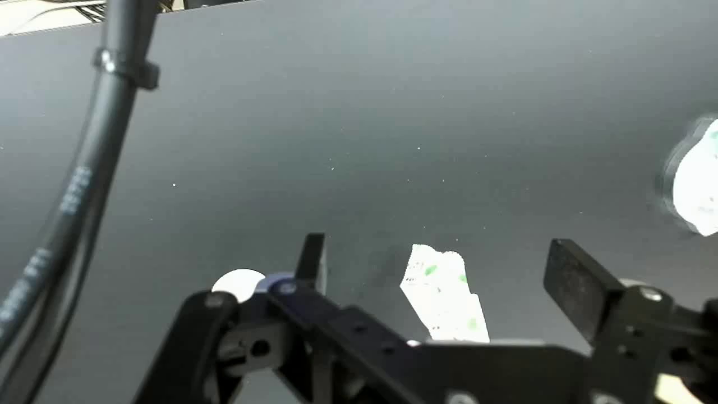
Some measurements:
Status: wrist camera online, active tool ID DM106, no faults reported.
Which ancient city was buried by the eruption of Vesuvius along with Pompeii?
Herculaneum
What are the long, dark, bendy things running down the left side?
They are cables.
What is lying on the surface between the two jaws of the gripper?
A white, irregularly shaped piece with green marks is lying between the jaws.
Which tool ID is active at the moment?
The active tool ID is DM106.
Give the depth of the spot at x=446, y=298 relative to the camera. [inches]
About 16 inches.
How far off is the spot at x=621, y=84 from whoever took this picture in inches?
Close to 24 inches.
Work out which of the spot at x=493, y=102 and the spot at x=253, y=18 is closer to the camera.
The spot at x=253, y=18, I think.
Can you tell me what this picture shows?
It shows a black gripper above a dark grey surface with a few white items on it, and dark cables hanging down on the left.
